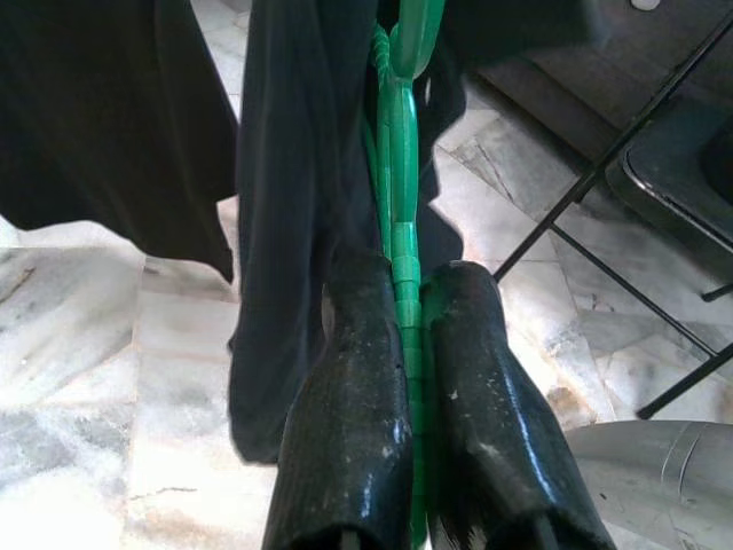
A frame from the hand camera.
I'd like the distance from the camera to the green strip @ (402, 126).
4.3 in
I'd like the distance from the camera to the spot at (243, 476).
28.7 in
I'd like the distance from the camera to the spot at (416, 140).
4.4 in
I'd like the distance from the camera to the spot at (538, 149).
49.8 in
